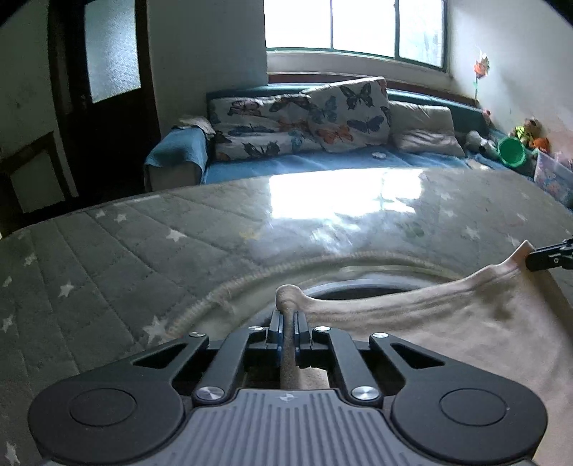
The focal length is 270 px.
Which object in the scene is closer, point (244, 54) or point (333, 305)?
point (333, 305)

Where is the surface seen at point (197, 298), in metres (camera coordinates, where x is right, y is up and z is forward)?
(-0.072, -0.036, 0.196)

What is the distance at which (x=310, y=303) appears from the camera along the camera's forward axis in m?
0.16

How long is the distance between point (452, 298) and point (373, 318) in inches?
2.64

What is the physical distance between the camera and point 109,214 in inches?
12.03

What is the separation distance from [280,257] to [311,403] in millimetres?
175

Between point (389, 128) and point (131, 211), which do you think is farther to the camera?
point (389, 128)

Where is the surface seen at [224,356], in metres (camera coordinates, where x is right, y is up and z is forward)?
(-0.021, -0.034, 0.080)

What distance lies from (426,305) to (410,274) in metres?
0.05

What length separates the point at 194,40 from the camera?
1.21 metres

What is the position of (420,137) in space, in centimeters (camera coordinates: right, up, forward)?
(88.2, 77.2, 152.1)

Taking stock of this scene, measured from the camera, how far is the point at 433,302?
0.17 m

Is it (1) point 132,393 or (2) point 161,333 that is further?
(2) point 161,333

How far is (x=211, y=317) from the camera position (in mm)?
182

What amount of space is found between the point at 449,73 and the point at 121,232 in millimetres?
3247

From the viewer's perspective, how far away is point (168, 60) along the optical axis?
4.086 ft

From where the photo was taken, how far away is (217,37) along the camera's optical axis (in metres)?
1.24

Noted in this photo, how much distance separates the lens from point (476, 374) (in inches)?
2.36

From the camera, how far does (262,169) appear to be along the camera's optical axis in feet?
3.96

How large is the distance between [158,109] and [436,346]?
1903mm

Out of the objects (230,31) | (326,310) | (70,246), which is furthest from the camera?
(230,31)

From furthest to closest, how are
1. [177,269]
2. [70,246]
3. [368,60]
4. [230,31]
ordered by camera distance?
[368,60]
[230,31]
[70,246]
[177,269]

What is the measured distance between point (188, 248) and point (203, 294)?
0.07 m
